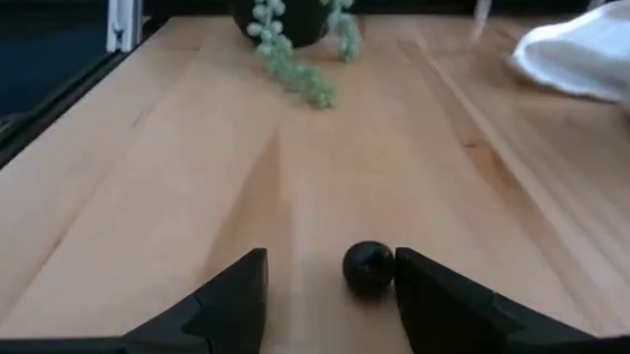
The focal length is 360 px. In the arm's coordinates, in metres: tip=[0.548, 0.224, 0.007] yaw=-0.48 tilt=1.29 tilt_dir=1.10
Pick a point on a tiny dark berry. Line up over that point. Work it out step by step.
Tiny dark berry: at (368, 267)
Going straight down, the gripper lands at: (336, 264)
Offset right in the picture ≈ 0.009 m
Offset up in the picture ≈ -0.006 m
Picture right, in the arm's axes = (cos(yaw), sin(yaw)) = (cos(-0.48), sin(-0.48)) = (0.887, -0.462)
Picture up, in the arm's axes = (-sin(yaw), cos(yaw)) = (0.462, 0.887)
Move = offset right × picture right + offset up × picture up = 0.009 × (0.887, -0.462) + (-0.006) × (0.462, 0.887) = (0.005, -0.009) m
New position = tip + move = (0.548, 0.224) + (0.005, -0.009) = (0.553, 0.215) m
Length of the move = √(0.005² + (-0.009)²) = 0.010 m
Already lined up (within 0.02 m)? 0.010 < 0.02, so yes
